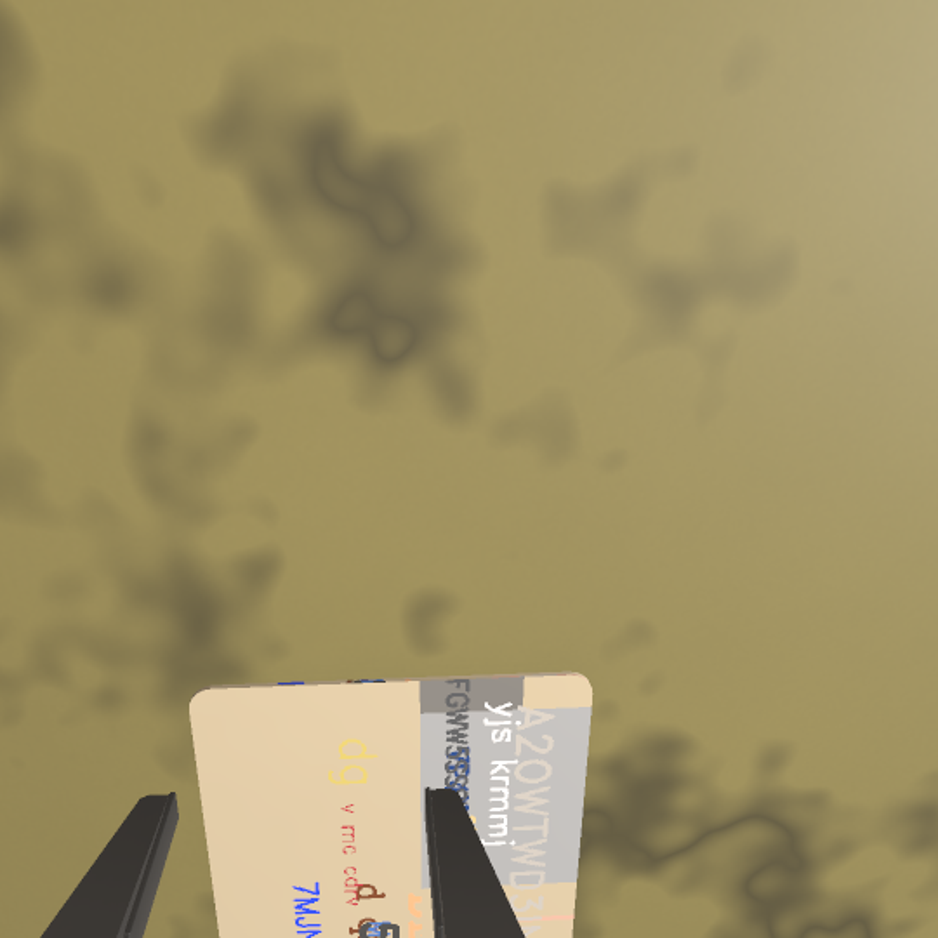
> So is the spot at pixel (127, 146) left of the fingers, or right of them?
Left
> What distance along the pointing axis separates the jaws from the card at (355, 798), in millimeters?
11 millimeters
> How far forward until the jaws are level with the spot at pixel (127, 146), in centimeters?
1.2 centimeters
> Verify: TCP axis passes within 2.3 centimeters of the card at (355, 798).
Yes
